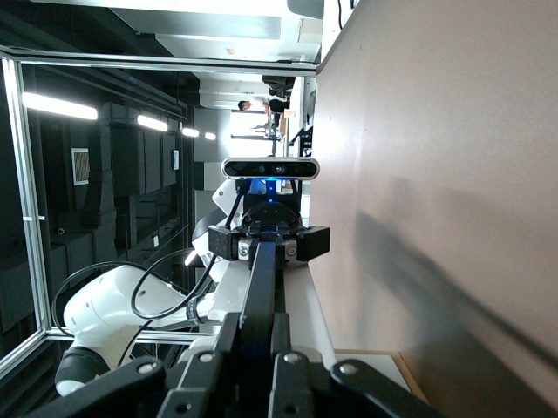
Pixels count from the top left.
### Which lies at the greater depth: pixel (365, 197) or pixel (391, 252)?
pixel (365, 197)

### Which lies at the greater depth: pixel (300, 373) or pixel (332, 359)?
pixel (332, 359)

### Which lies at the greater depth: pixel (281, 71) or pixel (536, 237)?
pixel (281, 71)

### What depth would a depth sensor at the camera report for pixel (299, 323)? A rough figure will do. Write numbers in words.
nineteen centimetres

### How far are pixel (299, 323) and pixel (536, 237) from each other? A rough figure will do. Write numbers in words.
fifteen centimetres

